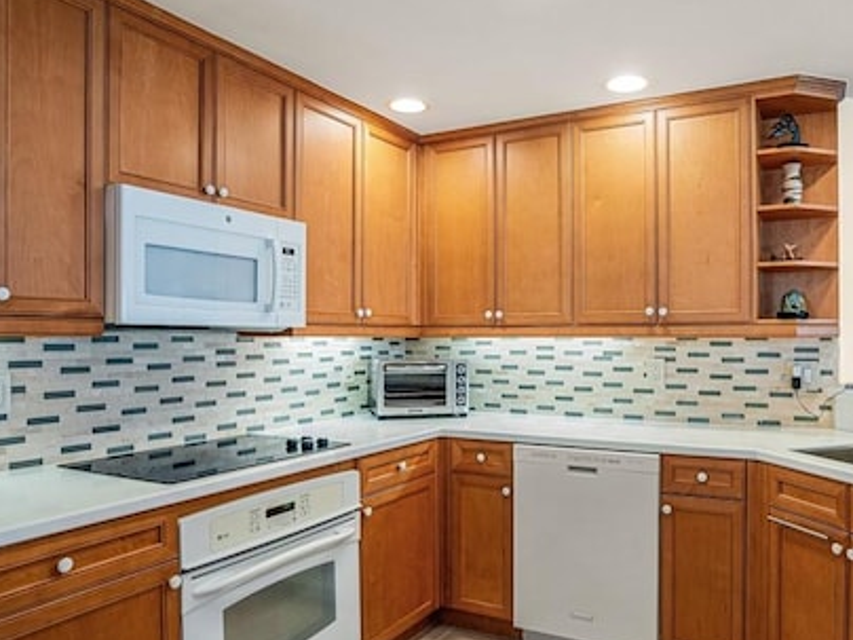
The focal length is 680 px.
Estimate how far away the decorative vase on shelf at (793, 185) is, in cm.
276.4
